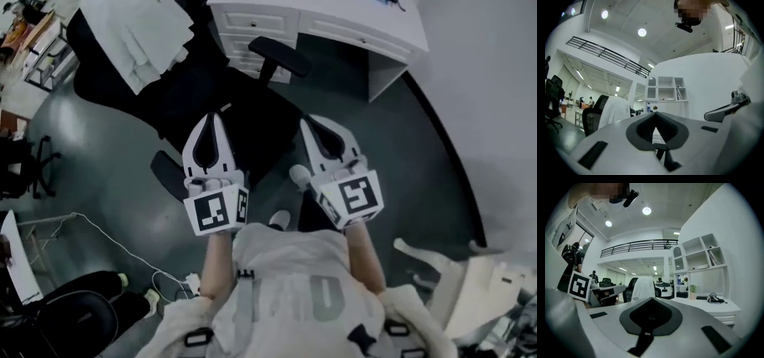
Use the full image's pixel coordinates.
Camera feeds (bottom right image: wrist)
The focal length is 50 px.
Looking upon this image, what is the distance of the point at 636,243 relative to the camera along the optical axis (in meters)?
2.891

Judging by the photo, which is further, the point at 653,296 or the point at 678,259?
the point at 678,259

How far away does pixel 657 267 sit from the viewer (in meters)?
4.630

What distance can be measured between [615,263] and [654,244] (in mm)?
3355

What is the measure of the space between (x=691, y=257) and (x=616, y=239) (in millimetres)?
4899

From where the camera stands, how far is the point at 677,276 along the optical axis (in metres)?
1.021

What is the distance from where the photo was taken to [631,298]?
1.811 ft

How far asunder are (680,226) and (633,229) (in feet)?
11.626

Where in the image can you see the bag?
(712,299)

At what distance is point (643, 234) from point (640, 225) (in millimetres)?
698

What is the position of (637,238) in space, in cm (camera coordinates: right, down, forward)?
(-110.4, -222.6, 301.3)

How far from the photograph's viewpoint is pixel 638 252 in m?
2.568

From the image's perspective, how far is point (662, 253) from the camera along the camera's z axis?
251.1 centimetres

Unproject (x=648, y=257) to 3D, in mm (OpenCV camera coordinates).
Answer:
(-306, -728, 2588)

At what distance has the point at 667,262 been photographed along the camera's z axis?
2397 mm

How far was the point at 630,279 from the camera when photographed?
5.457m

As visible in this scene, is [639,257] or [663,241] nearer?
[639,257]

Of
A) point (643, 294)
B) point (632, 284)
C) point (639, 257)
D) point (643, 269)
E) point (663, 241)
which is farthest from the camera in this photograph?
point (643, 269)
